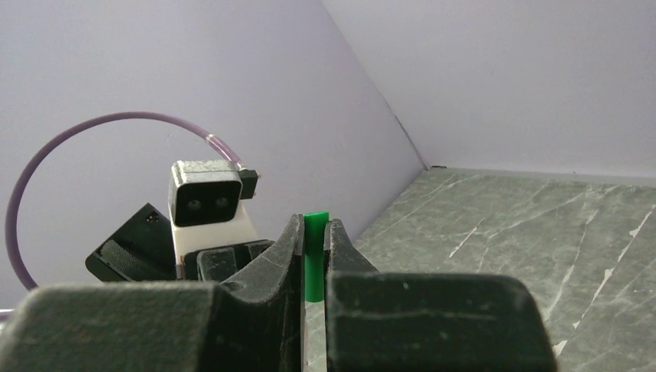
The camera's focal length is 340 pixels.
Compare the depth of pixel 467,115 and pixel 603,294; which is closer to the camera?
Pixel 603,294.
So which is further, pixel 570,297 or pixel 121,44?
Pixel 121,44.
More than 0.2 metres between the camera and pixel 594,148? Write 1 for yes and 0 for no.
1
Estimate the camera's range to pixel 616,322. Report lengths in metres.
0.373 metres.
Taking depth into account, what's the distance between pixel 570,297 and pixel 467,115 in metres?
0.400 metres.
is the camera less than 0.3 metres away from pixel 218,93
Write 1 for yes and 0 for no.
0
Give an estimate of the distance between pixel 603,294 and pixel 594,148. Report lengths in metres.
0.255 metres.
